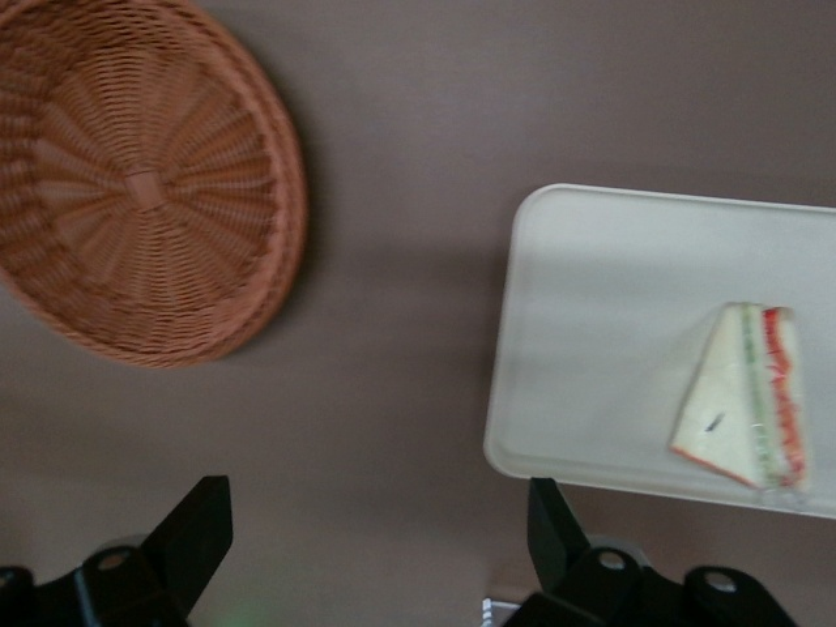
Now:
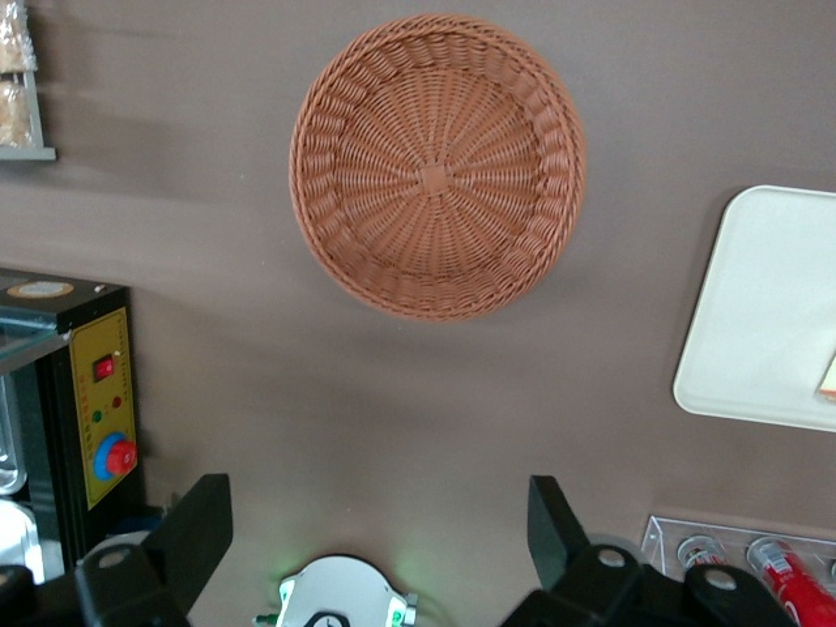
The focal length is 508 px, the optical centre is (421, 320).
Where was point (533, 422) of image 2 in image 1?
[328, 484]
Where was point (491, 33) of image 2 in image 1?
out of view
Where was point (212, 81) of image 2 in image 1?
out of view
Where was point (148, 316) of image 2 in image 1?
out of view
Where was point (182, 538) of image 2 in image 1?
on the gripper
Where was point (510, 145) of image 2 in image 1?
[231, 143]
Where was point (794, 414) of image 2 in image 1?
[645, 476]
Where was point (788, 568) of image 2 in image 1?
out of view
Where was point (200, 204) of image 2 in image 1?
out of view
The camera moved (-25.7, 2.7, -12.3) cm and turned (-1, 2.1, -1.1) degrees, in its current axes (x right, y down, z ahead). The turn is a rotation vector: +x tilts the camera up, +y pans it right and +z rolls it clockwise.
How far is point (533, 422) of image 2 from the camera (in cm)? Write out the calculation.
In image 1: (328, 484)
Lens distortion: small
Without the rotation = (328, 484) rotated by (1, -2.1, 1.1) degrees = (306, 473)
Shift in x = 306 - 533 = -227 px
Pixels from centre = 306 - 421 = -115 px
Depth = (focal length * move right - pixels from centre * move ahead) / shift = (508 * (-25.7) - (-115) * (-12.3)) / (-227) = (-13055.6 - 1414.5) / (-227) = -14470.1 / (-227) = 63.7 cm
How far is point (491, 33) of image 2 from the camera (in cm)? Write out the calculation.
In image 1: out of view, so can't triangulate
Estimated depth ≈ 45.4 cm
